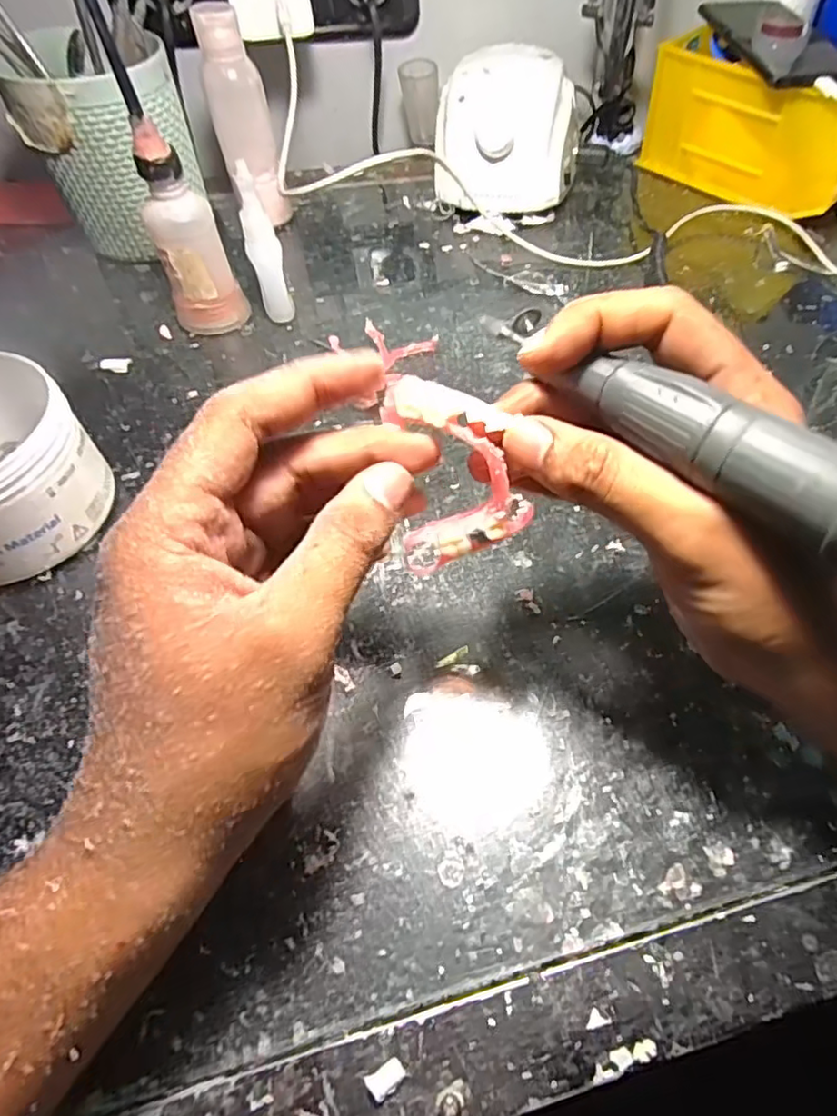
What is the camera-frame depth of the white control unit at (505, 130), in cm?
48.3
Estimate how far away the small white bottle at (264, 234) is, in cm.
37.1
